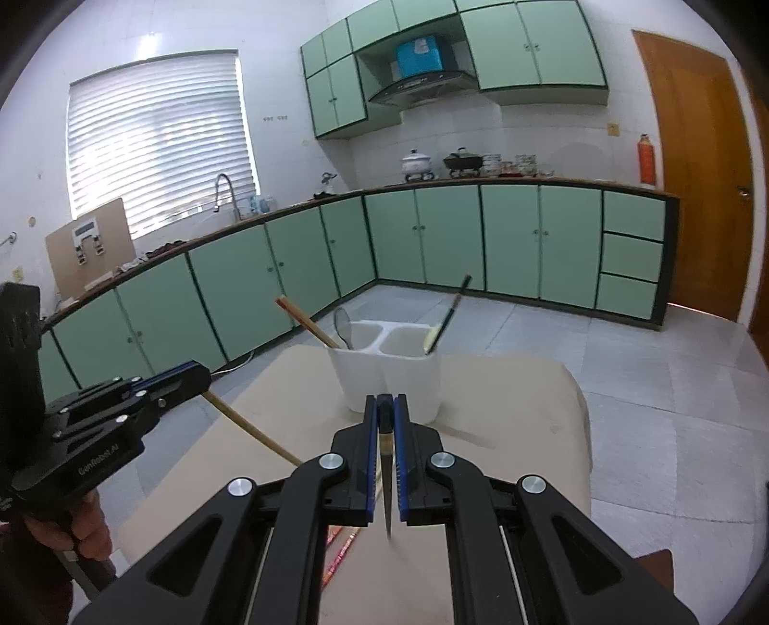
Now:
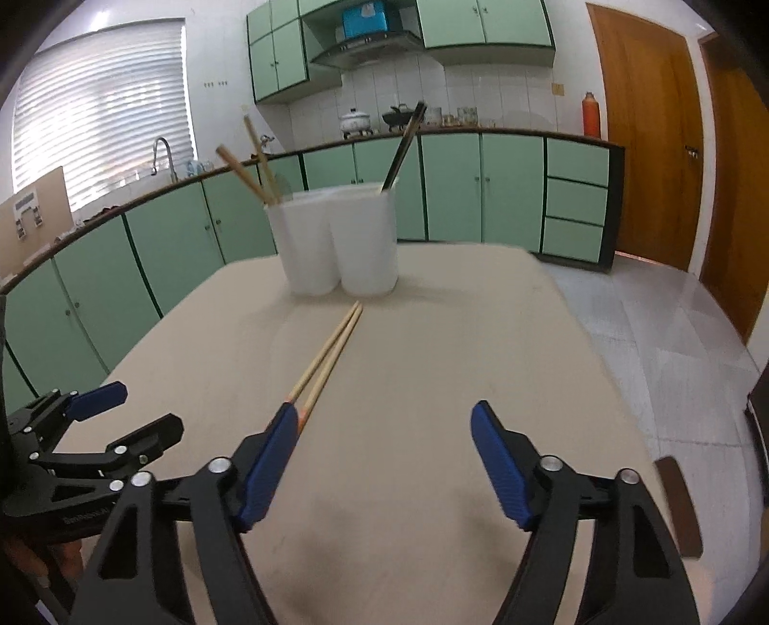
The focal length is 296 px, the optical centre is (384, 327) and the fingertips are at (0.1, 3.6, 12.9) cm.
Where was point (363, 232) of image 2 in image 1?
[410, 380]
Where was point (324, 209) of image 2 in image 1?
[377, 360]
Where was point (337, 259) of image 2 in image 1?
[388, 391]
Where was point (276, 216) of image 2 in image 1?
[335, 352]
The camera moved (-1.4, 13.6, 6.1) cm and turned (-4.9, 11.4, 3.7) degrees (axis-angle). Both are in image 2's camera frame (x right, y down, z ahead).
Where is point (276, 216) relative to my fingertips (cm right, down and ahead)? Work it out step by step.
In image 1: (335, 352)
Lens distortion: too large to triangulate
Depth by eye ~ 30.3 cm
Right of the camera ~ -12.3 cm
Down from the camera ~ -12.6 cm
From the fingertips = (right, down, depth) - fingertips = (-12.3, -12.6, 30.3) - (0.1, 3.6, 12.9) = (-12.4, -16.2, 17.4) cm
Between the fingers? no
